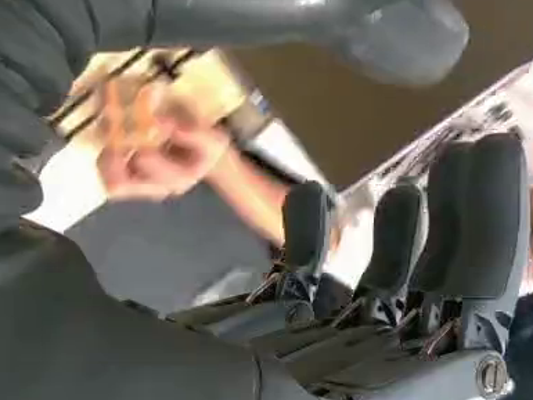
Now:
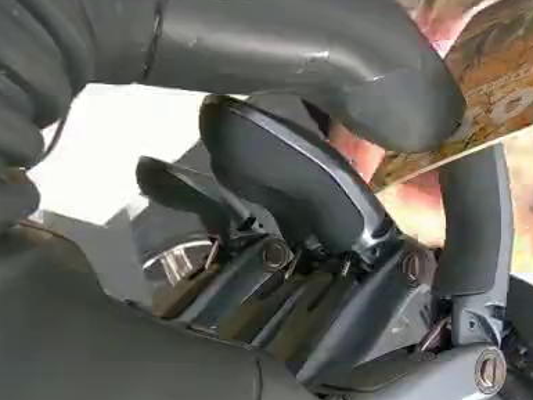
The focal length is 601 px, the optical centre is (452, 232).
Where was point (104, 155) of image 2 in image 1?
[50, 197]
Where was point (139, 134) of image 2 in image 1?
[82, 178]
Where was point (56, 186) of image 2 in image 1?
hidden
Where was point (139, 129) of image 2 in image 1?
[83, 174]
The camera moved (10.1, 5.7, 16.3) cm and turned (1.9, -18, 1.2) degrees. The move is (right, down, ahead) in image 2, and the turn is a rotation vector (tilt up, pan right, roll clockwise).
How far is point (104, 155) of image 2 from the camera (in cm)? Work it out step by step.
Match in image 1: (50, 197)
Lens distortion: small
With the camera's turn undone = (50, 197) rotated by (-1.9, 18, -1.2) degrees = (282, 226)
Shift in x = 282 - 104 = 178 px
Pixels from centre = 282 - 452 = -170 px
Depth = (focal length * move right - pixels from centre * move ahead) / shift = (601 * 10.1 - (-170) * 16.3) / 178 = (6070.1 - (-2771)) / 178 = 8841.1 / 178 = 49.7 cm
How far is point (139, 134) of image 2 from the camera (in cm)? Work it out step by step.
Match in image 1: (82, 178)
Lens distortion: small
With the camera's turn undone = (82, 178) rotated by (-1.9, 18, -1.2) degrees = (306, 209)
Shift in x = 306 - 139 = 167 px
Pixels from centre = 306 - 452 = -146 px
Depth = (focal length * move right - pixels from centre * move ahead) / shift = (601 * 10.1 - (-146) * 16.3) / 167 = (6070.1 - (-2379.8)) / 167 = 8449.9 / 167 = 50.6 cm
